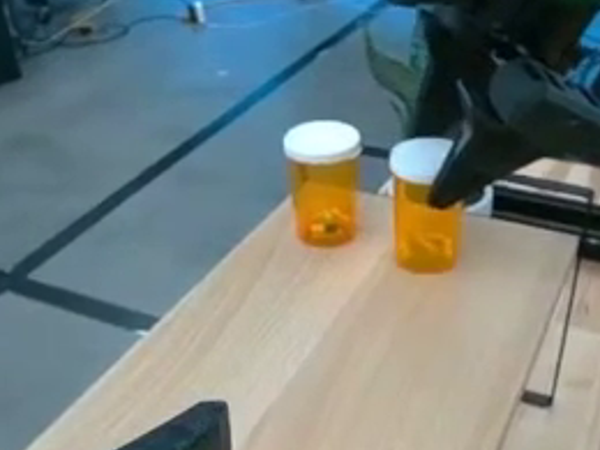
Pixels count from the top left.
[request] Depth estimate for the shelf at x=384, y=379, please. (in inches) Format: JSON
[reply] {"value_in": 14.3}
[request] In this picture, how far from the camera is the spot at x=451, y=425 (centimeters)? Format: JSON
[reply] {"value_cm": 33.4}
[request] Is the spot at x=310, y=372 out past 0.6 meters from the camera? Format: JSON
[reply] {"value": false}
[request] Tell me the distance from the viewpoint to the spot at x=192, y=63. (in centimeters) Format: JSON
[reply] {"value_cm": 358.3}
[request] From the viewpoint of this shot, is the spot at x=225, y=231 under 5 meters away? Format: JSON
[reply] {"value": true}
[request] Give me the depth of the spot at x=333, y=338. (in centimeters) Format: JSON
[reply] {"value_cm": 39.2}
